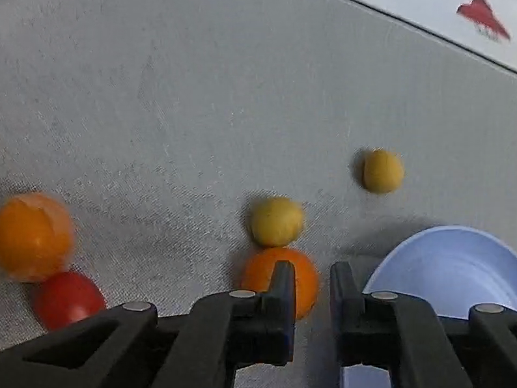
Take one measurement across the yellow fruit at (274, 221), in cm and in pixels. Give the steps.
True span ~ 2.9 cm
Edge pixels: (250, 221), (304, 221)
Span in pixels = 304 - 250 = 54 px
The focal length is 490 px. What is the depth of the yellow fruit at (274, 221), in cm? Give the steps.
Distance = focal length * true span / span in pixels = 490 * 2.9 / 54 = 26.3 cm
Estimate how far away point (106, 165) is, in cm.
23.5
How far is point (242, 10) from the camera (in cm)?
32.5
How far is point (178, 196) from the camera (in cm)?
25.0
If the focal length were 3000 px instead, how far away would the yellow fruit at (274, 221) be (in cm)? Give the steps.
Distance = focal length * true span / span in pixels = 3000 * 2.9 / 54 = 161.1 cm
